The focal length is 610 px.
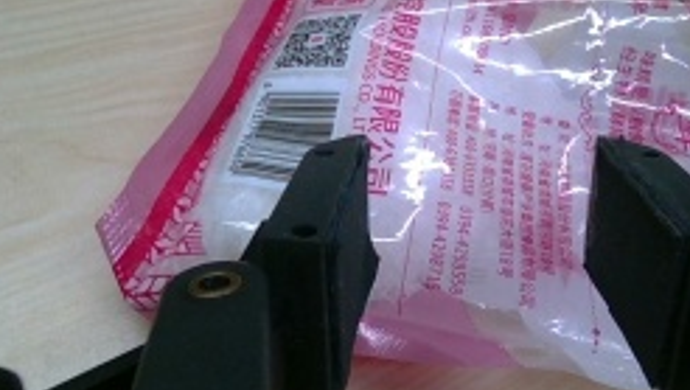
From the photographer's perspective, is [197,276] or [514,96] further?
[514,96]

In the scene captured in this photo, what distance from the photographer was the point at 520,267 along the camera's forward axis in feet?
0.449

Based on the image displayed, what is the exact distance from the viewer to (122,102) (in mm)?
196

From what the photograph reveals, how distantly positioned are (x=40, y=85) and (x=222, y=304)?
153mm

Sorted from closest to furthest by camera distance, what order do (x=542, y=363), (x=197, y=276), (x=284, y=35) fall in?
1. (x=197, y=276)
2. (x=542, y=363)
3. (x=284, y=35)

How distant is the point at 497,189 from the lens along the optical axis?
14.7 centimetres

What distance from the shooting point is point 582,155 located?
0.157m

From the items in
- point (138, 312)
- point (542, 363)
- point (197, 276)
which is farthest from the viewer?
point (138, 312)

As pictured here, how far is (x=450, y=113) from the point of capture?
0.158 metres

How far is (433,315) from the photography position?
13.2 centimetres

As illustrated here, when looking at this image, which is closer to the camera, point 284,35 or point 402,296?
point 402,296

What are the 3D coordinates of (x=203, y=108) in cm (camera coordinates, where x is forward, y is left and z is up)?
(16.7, 3.6, 2.3)

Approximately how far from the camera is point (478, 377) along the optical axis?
0.154 m

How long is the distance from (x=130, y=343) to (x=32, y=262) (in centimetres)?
3.4

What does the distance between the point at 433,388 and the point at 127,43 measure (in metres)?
0.147

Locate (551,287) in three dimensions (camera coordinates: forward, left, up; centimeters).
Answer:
(13.5, -4.7, -2.1)

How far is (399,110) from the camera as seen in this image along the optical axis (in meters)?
0.156

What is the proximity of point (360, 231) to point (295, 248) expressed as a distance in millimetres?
23

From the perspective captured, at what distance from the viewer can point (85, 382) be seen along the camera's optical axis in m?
0.073

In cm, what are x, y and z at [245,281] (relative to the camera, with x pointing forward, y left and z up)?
(7.5, 1.1, -1.0)

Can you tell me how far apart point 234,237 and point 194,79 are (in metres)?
0.080

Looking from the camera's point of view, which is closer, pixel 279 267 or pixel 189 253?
pixel 279 267

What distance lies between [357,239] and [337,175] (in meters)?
0.011
